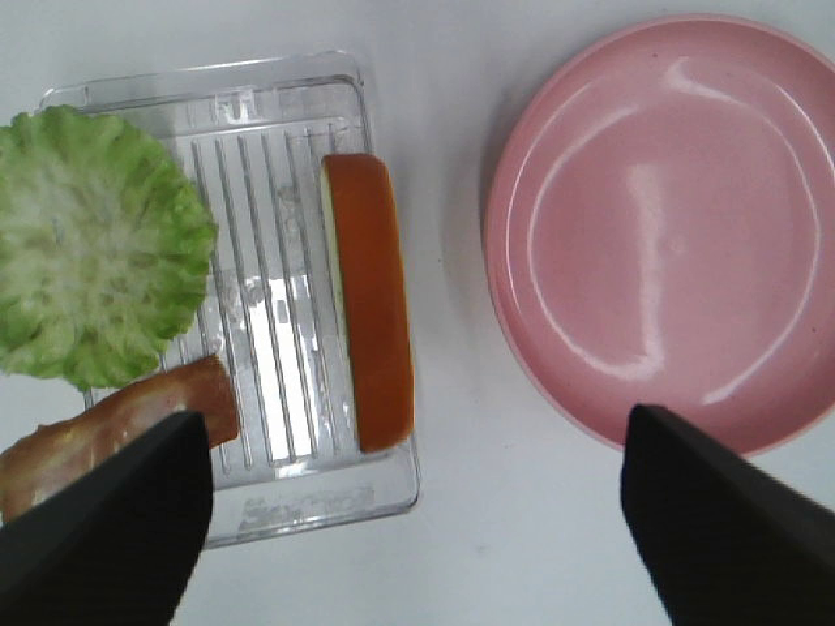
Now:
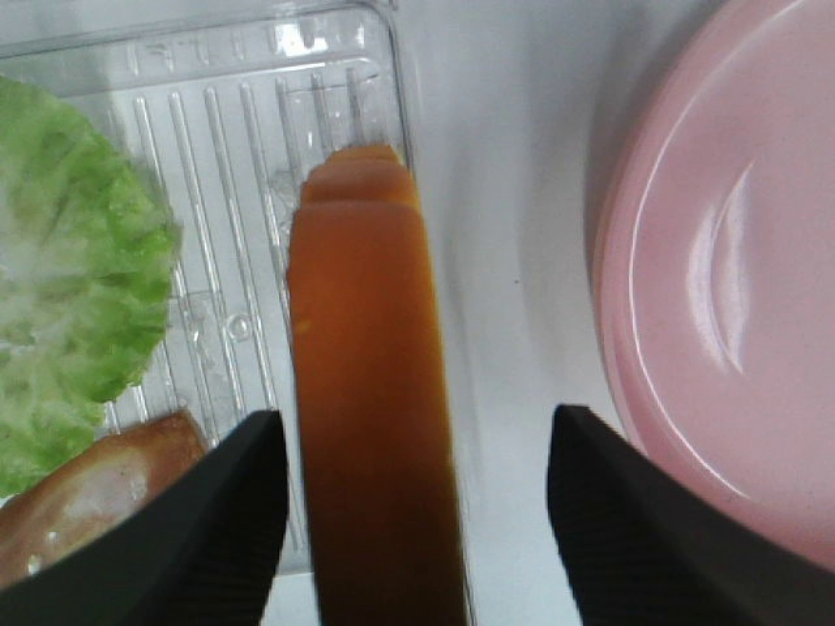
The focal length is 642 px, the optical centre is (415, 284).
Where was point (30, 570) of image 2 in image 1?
[115, 450]
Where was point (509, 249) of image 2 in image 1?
[435, 238]
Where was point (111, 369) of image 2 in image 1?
[169, 319]
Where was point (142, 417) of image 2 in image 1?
[185, 360]
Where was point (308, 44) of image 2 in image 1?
[304, 107]
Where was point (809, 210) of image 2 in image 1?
[616, 210]
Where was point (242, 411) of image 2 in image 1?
[254, 356]
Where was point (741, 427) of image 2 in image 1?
[589, 352]
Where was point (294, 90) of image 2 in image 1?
[295, 137]
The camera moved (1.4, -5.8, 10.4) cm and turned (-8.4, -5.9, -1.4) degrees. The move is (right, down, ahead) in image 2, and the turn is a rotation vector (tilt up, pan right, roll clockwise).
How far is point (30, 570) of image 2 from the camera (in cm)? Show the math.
Same point in image 1: (115, 450)
Lens distortion: small
Without the rotation = (115, 450) rotated by (8.4, 5.9, 1.4) degrees = (196, 342)
Shift in y = 342 - 570 = -228 px
Pixels from centre = 342 - 284 = 58 px
Depth = (focal length · move down - pixels from centre · move ahead) / shift = (642 · (-5.8) - 58 · 10.4) / (-228) = (-3723.6 - 603.2) / (-228) = -4326.8 / (-228) = 19.0 cm
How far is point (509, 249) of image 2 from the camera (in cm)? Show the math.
Same point in image 1: (435, 238)
Lens distortion: small
Without the rotation = (435, 238) rotated by (8.4, 5.9, 1.4) degrees = (505, 142)
Shift in y = 142 - 249 = -107 px
Pixels from centre = 142 - 284 = -142 px
Depth = (focal length · move down - pixels from centre · move ahead) / shift = (642 · (-5.8) - (-142) · 10.4) / (-107) = (-3723.6 - (-1476.8)) / (-107) = -2246.8 / (-107) = 21.0 cm
